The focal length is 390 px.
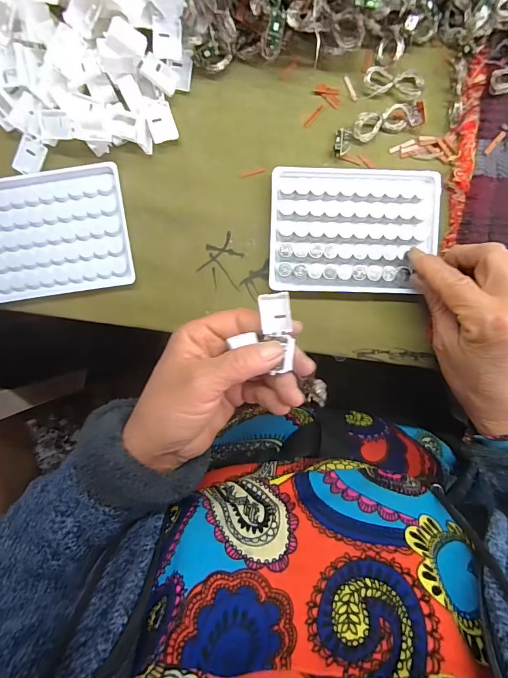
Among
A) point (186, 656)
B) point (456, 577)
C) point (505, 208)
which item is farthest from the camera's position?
point (505, 208)

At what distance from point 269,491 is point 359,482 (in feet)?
0.23

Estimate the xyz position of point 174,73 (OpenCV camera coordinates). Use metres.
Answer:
(-0.061, -0.202, 0.296)

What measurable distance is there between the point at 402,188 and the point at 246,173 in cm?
12.1

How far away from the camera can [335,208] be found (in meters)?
0.30

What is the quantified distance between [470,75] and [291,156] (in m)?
0.15

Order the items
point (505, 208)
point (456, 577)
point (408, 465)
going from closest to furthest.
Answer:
point (456, 577), point (505, 208), point (408, 465)

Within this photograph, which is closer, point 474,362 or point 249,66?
point 474,362

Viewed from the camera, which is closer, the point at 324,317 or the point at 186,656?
the point at 186,656

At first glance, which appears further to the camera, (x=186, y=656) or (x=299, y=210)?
(x=299, y=210)

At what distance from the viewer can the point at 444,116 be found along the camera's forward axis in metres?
0.31

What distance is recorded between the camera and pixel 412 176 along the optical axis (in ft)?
0.99

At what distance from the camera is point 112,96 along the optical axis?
29.6 centimetres

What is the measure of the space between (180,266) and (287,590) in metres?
0.24

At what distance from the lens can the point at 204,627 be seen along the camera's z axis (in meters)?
0.22

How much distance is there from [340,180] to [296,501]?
246 mm

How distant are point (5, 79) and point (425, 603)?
44.0cm

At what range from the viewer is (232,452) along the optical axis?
416mm

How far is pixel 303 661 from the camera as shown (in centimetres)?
20.3

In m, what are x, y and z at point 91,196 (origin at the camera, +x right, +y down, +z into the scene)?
(-0.128, -0.112, 0.305)

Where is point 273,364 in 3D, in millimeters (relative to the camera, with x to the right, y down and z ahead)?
(13, 17, 252)

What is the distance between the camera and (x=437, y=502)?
0.911 ft

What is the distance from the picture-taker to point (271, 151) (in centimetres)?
30.7
